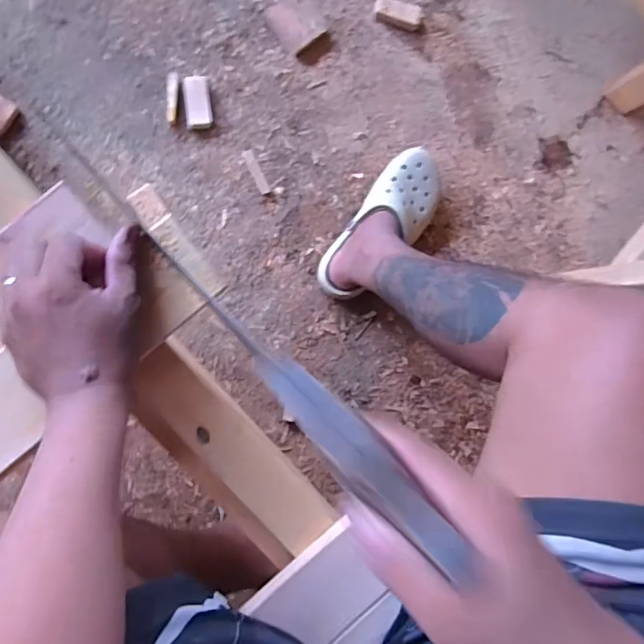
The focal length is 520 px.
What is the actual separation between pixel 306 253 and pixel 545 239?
1.421 ft

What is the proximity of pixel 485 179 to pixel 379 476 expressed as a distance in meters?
0.80

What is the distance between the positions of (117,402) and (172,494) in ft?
1.76

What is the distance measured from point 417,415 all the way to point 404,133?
1.611 feet

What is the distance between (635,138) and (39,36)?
1.04m

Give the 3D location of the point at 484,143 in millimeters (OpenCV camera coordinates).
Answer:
(287, -318, 962)

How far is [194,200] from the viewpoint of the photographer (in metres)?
0.84

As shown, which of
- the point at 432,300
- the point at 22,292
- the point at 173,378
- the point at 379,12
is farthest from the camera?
the point at 379,12

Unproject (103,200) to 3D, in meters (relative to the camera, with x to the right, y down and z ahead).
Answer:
(-0.356, -0.196, 0.817)

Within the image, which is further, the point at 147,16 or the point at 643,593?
the point at 147,16

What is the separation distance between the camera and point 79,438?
12.65 inches

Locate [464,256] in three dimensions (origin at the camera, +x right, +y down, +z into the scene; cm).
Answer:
(24.8, -11.5, 93.8)

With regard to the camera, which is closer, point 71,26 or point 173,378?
point 173,378

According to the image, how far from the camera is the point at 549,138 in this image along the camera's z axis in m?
1.00

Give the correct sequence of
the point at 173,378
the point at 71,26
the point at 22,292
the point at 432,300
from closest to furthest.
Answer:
the point at 22,292 < the point at 173,378 < the point at 432,300 < the point at 71,26

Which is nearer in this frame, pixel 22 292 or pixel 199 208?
pixel 22 292

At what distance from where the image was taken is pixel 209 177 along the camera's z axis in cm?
84.2

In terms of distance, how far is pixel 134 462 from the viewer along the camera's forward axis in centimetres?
82.2

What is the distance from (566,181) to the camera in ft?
3.20

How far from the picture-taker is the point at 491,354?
52.5cm

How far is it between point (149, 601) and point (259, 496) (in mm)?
127

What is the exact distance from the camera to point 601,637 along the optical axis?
26.0 cm

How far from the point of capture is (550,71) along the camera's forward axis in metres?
0.94
